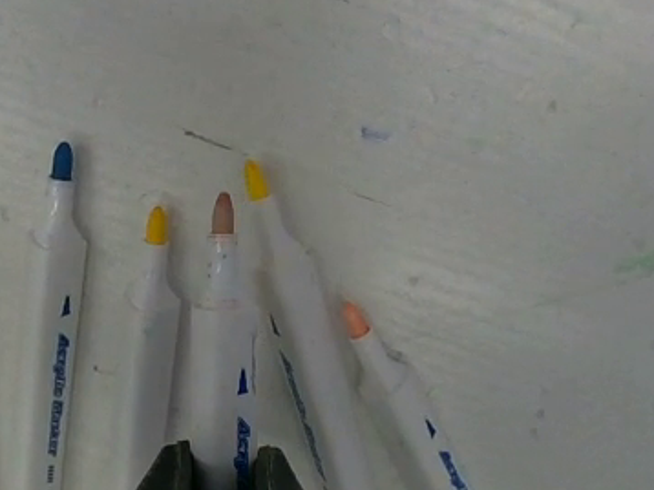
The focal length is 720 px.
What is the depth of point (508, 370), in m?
0.160
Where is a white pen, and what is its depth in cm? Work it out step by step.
Pixel: (52, 315)
Endpoints: (21, 359), (74, 364)
Size in the image = sqrt((74 - 21)^2 + (364 - 359)^2) = 53 px
Actual size: about 1.2 cm
Depth = focal length * actual size / size in the image = 720 * 1.2 / 53 = 16.3 cm
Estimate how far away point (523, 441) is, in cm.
16.7
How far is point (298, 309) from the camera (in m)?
0.155
